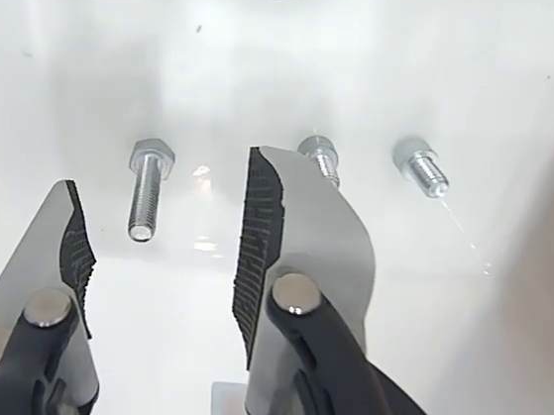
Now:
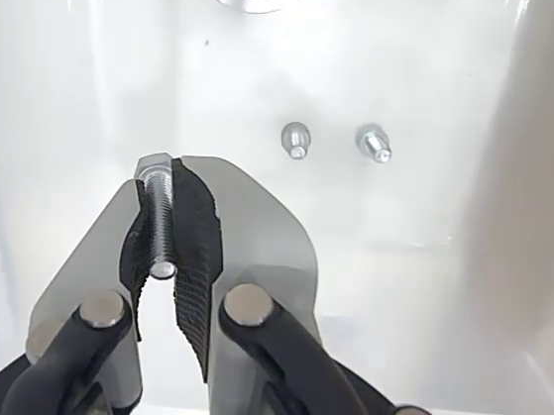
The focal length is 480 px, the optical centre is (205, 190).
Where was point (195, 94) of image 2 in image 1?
[183, 98]
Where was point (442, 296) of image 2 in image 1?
[481, 335]
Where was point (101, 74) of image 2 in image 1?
[47, 71]
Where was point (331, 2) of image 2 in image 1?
out of view
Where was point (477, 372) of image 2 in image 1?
out of view
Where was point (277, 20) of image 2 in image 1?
out of view
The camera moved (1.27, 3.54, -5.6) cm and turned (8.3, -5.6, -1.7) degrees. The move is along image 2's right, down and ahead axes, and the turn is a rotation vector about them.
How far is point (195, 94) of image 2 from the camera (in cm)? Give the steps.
In image 1: (183, 98)
Lens distortion: small
With the camera's turn undone = (183, 98) rotated by (-8.3, 5.6, 1.7) degrees = (232, 169)
Disparity in y = 169 - 94 = 75 px
Pixels from centre = 169 - 190 = -21 px
Depth = (focal length × move down - pixels from centre × move ahead) / disparity = (480 × 3.54 - (-21) × (-5.6)) / 75 = (1699.2 - 117.6) / 75 = 1581.6 / 75 = 21.1 cm
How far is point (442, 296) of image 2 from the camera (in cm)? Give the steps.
In image 1: (481, 335)
Lens distortion: too large to triangulate
Depth by eye ≈ 21.4 cm
